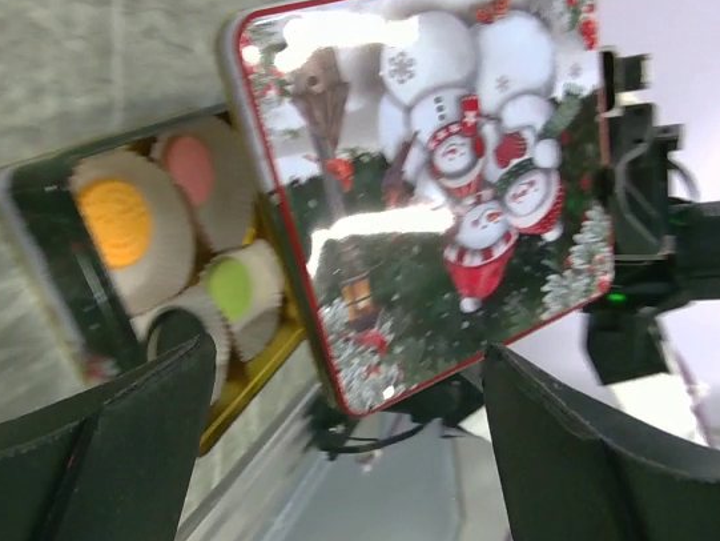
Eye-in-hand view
Find the depth of the spot at pixel (367, 128). Roughly is fine. Answer: 0.20 metres
At what distance from the camera does the spot at pixel (594, 495) appear? Roughly is fine. Answer: 0.07 metres
is the camera less than 0.8 metres away from the spot at pixel (188, 236)
(yes/no) Answer: yes
how far is the spot at pixel (367, 128) from the spot at pixel (128, 460) in real life
Roughly is fine. Answer: 0.15 metres
What's the distance between the spot at pixel (563, 43) and the spot at pixel (185, 439)? Roughly is fine. Answer: 0.22 metres
Depth estimate for the spot at pixel (678, 248), please. Roughly is fine. Answer: 0.36 metres
State how much farther from the camera the spot at pixel (185, 439) is than the spot at pixel (128, 460). Roughly is fine. Answer: 0.03 metres
depth from camera for the spot at pixel (563, 43)
Roughly is fine. Answer: 0.23 metres
